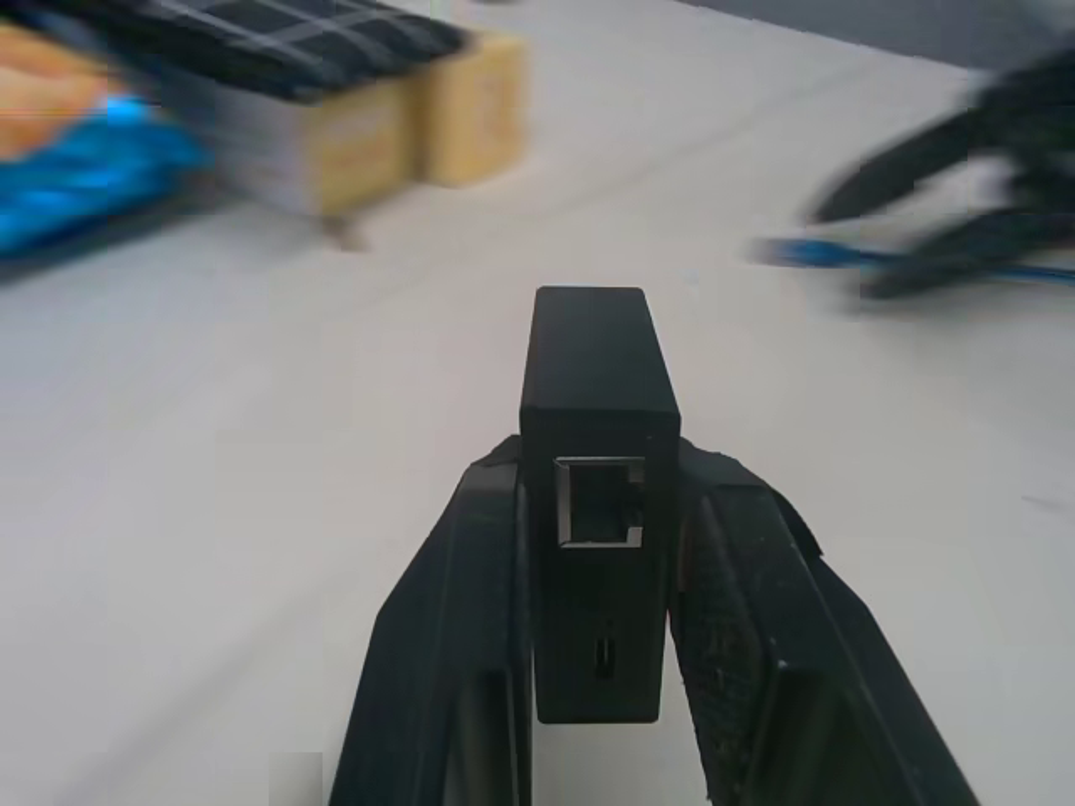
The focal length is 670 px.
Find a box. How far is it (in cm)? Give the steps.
Location: (467, 99)
Opposite edges: (469, 47), (469, 183)
Span in pixels = 183 - 47 = 136 px
Actual span: about 6.2 cm
Depth = focal length * actual span / span in pixels = 670 * 6.2 / 136 = 30.5 cm
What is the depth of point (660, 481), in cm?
7.9
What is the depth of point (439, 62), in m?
0.271
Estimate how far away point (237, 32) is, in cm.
23.4
